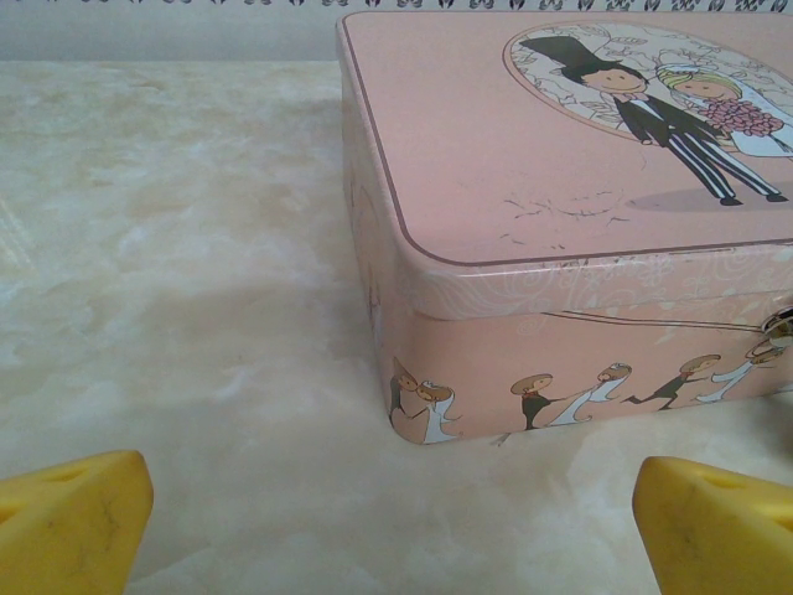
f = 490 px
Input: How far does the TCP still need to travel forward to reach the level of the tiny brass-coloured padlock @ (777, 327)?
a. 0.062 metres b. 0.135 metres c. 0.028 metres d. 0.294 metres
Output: a
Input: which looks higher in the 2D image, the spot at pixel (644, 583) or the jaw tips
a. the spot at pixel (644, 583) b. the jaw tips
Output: b
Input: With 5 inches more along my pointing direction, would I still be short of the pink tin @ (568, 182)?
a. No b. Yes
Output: a
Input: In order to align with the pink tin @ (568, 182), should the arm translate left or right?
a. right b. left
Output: a
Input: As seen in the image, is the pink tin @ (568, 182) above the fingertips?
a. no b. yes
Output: b
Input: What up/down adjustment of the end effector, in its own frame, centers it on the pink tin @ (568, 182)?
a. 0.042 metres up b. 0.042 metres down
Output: a
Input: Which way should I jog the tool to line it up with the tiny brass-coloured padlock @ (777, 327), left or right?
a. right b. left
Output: a
